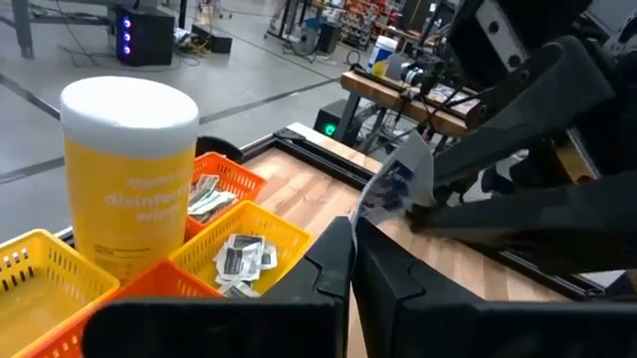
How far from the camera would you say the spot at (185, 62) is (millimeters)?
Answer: 3715 mm
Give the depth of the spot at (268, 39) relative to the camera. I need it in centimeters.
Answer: 551.7 cm
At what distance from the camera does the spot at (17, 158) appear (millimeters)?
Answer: 1673 mm
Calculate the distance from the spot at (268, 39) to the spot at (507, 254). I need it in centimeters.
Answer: 567.2 cm
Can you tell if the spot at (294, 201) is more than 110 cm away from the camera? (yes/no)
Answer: no
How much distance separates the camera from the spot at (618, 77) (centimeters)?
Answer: 12.0 cm
